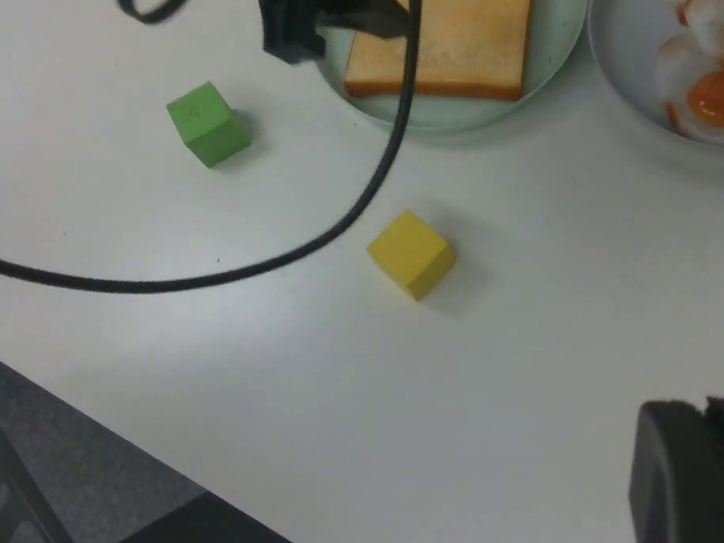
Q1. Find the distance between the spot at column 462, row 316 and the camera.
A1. Roughly 429 millimeters

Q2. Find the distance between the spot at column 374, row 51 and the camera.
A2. Roughly 476 millimeters

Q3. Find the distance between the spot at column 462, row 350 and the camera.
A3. Roughly 422 millimeters

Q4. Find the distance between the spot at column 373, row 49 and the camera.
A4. Roughly 477 millimeters

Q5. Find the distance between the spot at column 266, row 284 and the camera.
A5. Roughly 466 millimeters

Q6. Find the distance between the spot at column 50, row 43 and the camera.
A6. Roughly 573 millimeters

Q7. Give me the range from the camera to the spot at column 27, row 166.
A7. Roughly 540 millimeters

